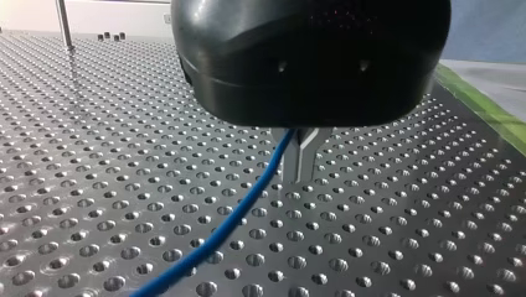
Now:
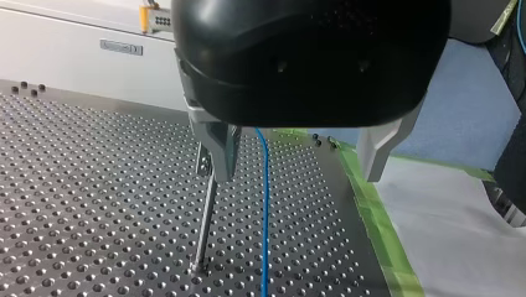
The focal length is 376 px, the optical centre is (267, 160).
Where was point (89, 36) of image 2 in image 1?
[155, 13]
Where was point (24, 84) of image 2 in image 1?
[107, 34]
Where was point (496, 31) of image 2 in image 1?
out of view
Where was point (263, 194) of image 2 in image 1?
hidden
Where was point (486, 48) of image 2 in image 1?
out of view
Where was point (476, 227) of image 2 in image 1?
out of view
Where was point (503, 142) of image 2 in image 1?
out of view
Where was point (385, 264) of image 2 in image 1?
[479, 110]
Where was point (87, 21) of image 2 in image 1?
out of view
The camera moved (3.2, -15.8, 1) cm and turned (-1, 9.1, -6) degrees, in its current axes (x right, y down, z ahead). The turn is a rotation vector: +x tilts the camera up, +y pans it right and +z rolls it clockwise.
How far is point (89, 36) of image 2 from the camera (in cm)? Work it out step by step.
In image 1: (155, 13)
Lens distortion: small
With the camera's turn undone = (155, 13) rotated by (1, -9.1, 6) degrees = (103, -19)
Parallax in y = -19 - 36 = -55 px
Pixels from centre = -19 - 160 = -179 px
Depth = (focal length * move down - pixels from centre * move ahead) / parallax = (376 * (-15.8) - (-179) * 1) / (-55) = (-5940.8 - (-179)) / (-55) = -5761.8 / (-55) = 104.8 cm
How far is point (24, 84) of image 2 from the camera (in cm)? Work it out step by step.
In image 1: (107, 34)
Lens distortion: small
With the camera's turn undone = (107, 34) rotated by (1, -9.1, 6) degrees = (46, -5)
Parallax in y = -5 - 84 = -89 px
Pixels from centre = -5 - 160 = -165 px
Depth = (focal length * move down - pixels from centre * move ahead) / parallax = (376 * (-15.8) - (-165) * 1) / (-89) = (-5940.8 - (-165)) / (-89) = -5775.8 / (-89) = 64.9 cm
